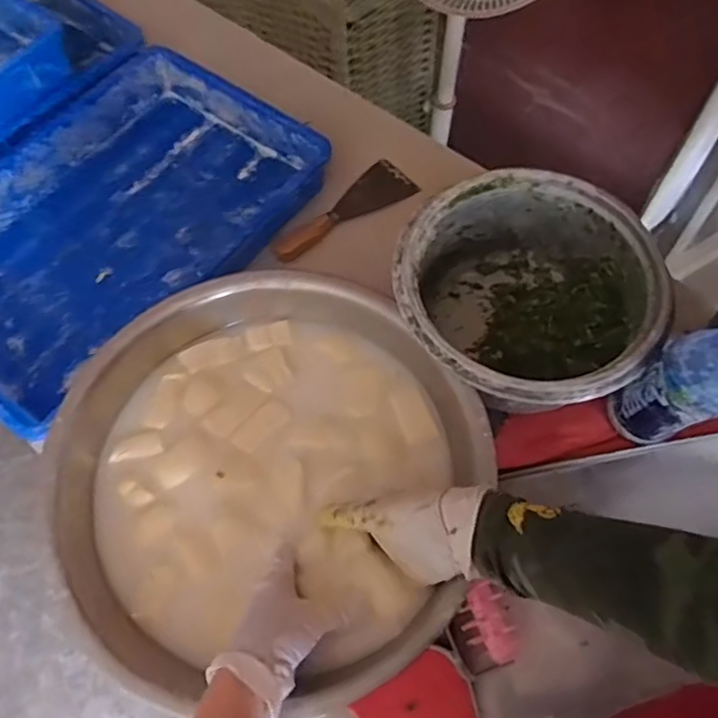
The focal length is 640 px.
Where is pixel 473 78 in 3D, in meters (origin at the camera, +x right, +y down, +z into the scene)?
(0.271, -0.665, 1.522)

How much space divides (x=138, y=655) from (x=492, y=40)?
1403 mm

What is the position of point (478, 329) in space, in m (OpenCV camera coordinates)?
(0.136, -0.034, 0.732)

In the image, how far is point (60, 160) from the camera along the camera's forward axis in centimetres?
81.9

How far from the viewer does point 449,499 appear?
1.504 feet

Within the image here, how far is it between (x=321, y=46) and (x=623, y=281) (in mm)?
975

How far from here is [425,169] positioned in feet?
2.938

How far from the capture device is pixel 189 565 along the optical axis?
0.571 meters

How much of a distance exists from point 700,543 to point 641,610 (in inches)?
1.93

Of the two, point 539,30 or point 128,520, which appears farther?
point 539,30

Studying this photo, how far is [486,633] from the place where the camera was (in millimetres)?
550

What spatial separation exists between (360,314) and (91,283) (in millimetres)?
343

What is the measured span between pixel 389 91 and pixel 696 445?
1.183m

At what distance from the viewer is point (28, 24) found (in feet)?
2.593

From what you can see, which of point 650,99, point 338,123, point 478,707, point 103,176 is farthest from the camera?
point 650,99

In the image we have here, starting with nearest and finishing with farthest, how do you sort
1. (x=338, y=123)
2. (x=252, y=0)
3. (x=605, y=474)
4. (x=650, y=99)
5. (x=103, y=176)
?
(x=605, y=474)
(x=103, y=176)
(x=338, y=123)
(x=650, y=99)
(x=252, y=0)

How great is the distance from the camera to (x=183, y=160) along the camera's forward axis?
0.850 metres

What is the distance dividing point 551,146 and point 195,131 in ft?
3.017

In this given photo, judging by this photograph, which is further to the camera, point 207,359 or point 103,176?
point 103,176

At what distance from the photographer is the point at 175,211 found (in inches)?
31.89

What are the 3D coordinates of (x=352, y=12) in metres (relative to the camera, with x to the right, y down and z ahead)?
(-0.012, -0.657, 1.215)

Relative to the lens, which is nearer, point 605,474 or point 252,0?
point 605,474

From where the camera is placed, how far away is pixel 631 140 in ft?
4.323
